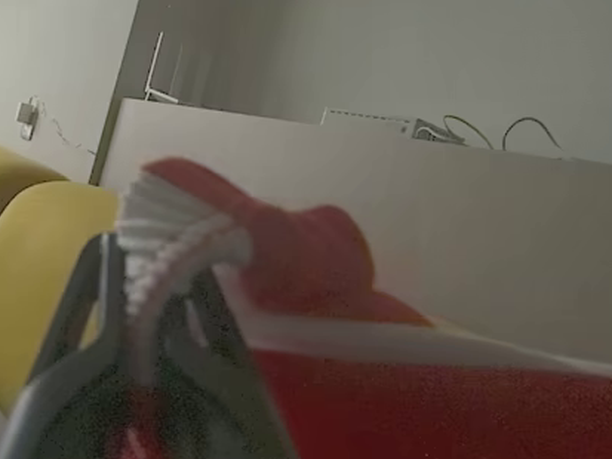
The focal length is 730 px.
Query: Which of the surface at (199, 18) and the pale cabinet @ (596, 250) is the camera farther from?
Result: surface at (199, 18)
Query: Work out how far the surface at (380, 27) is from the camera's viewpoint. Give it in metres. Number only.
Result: 1.54
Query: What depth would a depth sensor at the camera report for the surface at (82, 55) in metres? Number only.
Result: 1.93
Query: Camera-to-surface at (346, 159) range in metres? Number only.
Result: 1.16
